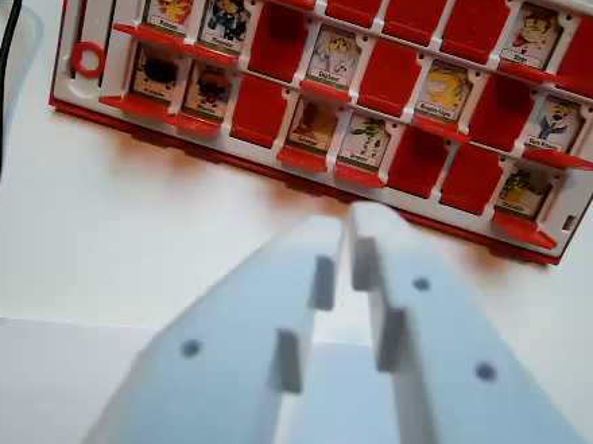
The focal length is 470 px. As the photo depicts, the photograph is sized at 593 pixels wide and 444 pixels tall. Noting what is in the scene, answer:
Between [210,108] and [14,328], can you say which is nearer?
[14,328]

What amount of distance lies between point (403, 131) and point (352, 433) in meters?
0.153

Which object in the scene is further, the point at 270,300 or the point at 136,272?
the point at 136,272

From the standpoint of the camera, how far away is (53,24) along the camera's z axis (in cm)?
29.3

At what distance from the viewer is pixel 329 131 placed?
0.855 feet

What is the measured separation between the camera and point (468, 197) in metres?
0.265

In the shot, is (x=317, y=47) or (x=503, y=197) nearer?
(x=317, y=47)

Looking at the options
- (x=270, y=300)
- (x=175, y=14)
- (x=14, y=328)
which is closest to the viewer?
(x=270, y=300)

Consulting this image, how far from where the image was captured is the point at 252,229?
262mm

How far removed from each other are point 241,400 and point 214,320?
0.62 inches

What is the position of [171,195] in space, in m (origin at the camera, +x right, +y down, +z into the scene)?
(-0.070, -0.015, 0.262)

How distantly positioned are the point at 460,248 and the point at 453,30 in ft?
0.404

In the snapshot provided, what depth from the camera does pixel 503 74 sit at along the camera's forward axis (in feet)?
0.775

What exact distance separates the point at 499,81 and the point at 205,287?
187mm

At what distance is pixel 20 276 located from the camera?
23.3cm

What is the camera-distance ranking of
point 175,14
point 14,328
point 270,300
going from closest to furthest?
1. point 270,300
2. point 14,328
3. point 175,14

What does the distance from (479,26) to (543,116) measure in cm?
6.0

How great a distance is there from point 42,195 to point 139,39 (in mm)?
99

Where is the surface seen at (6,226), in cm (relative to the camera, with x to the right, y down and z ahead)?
(-14.8, 0.2, 24.1)

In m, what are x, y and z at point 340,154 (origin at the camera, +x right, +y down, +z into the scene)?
(0.025, -0.039, 0.265)

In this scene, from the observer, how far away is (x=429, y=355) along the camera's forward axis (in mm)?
66

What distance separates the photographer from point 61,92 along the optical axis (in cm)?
26.0

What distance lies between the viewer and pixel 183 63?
0.251m
